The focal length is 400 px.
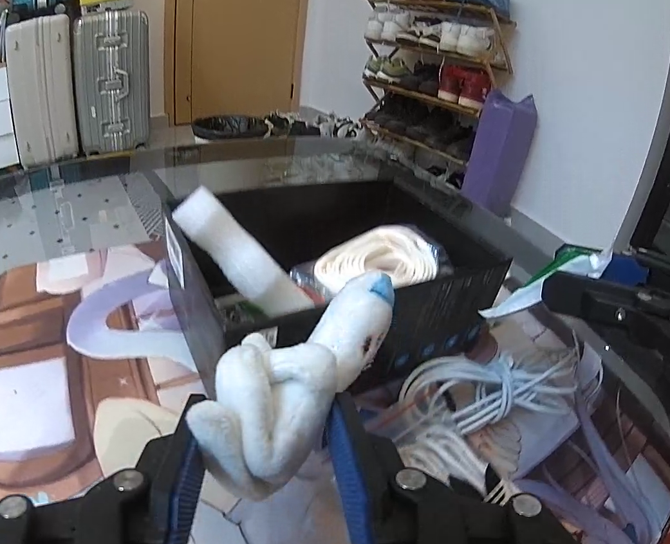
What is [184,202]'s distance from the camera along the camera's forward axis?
0.635 feet

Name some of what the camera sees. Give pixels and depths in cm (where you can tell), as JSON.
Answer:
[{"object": "black box", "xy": [428, 323], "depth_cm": 20.7}, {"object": "glass table", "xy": [80, 196]}, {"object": "plush toy", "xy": [299, 377], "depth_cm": 10.7}]

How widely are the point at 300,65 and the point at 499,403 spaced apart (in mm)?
2724

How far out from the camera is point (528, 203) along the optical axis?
1540mm

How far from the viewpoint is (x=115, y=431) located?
0.526 feet

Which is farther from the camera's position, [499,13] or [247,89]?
[247,89]

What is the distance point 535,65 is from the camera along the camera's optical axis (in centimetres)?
129.6

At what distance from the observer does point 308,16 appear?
225.4 centimetres

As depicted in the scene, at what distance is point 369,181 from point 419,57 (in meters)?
1.713

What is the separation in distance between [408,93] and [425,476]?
1750mm

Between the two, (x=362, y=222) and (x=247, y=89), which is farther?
(x=247, y=89)

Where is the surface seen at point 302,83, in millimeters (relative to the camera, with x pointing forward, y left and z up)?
(2527, 182, 1311)

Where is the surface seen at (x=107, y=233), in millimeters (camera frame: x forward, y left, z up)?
(328, 213, 41)

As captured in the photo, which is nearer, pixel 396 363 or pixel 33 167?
pixel 396 363

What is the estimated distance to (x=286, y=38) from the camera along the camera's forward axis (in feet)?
7.491

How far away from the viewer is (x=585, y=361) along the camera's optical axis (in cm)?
27.7

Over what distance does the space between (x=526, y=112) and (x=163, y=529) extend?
1.602 metres

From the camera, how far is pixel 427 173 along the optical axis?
59.1 cm
